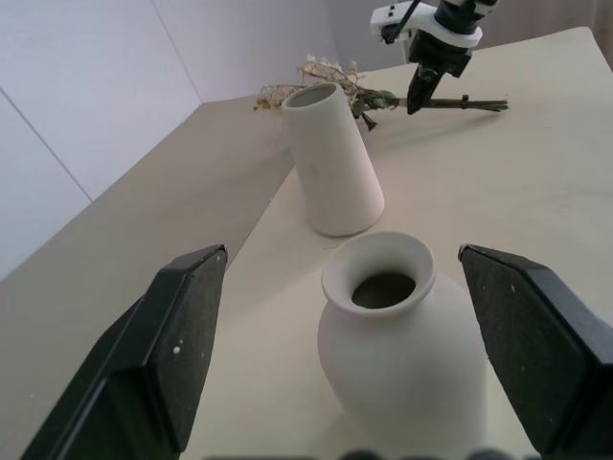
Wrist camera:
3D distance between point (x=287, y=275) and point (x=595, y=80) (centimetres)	45
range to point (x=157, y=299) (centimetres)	7
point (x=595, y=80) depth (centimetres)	46
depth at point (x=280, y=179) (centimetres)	53
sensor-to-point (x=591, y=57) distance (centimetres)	51
